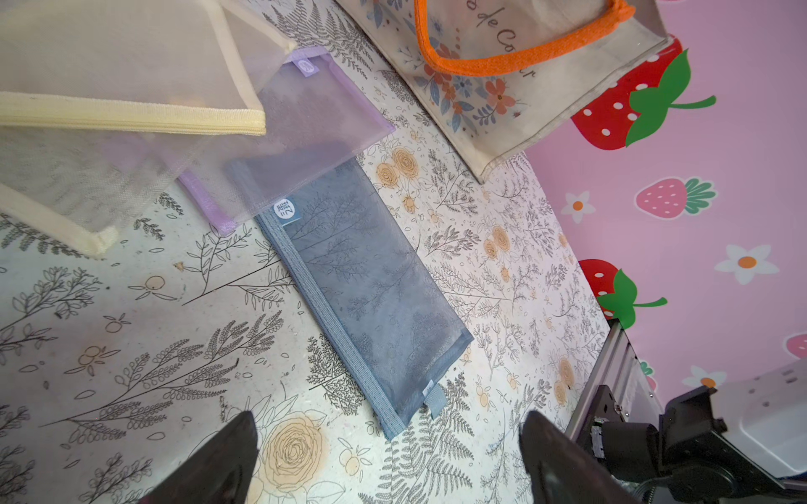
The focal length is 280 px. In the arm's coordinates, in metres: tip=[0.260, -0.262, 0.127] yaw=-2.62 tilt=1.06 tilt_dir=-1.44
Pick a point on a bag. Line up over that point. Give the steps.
Bag: pixel (502, 67)
Where the gripper would land: (291, 418)
Error right in the picture ≈ 0.122 m
Error up in the picture ≈ 0.284 m
Picture right, in the arm's axes = (cos(yaw), sin(yaw)) = (cos(-2.62), sin(-2.62)) = (-0.867, -0.498)
Picture up, in the arm's axes = (-sin(yaw), cos(yaw)) = (0.498, -0.867)
Move = error right · picture right + error up · picture up = 0.122 · (-0.867, -0.498) + 0.284 · (0.498, -0.867) = (0.036, -0.307) m
New position = tip + move = (0.260, -0.262) + (0.036, -0.307) = (0.296, -0.569) m
Length of the move = √(0.036² + (-0.307)²) = 0.309 m
Lined up to begin with (within 0.02 m)? 0.309 ≥ 0.02, so no
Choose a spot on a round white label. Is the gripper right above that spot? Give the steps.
Round white label: pixel (284, 207)
Where the gripper would land: (291, 418)
Error right in the picture ≈ -0.029 m
Error up in the picture ≈ 0.140 m
Picture right, in the arm's axes = (cos(yaw), sin(yaw)) = (cos(-2.62), sin(-2.62)) = (-0.867, -0.498)
Picture up, in the arm's axes = (-sin(yaw), cos(yaw)) = (0.498, -0.867)
Move = error right · picture right + error up · picture up = -0.029 · (-0.867, -0.498) + 0.140 · (0.498, -0.867) = (0.095, -0.107) m
New position = tip + move = (0.260, -0.262) + (0.095, -0.107) = (0.355, -0.369) m
Length of the move = √(0.095² + (-0.107)²) = 0.143 m
Lined up (within 0.02 m)? 0.143 ≥ 0.02, so no
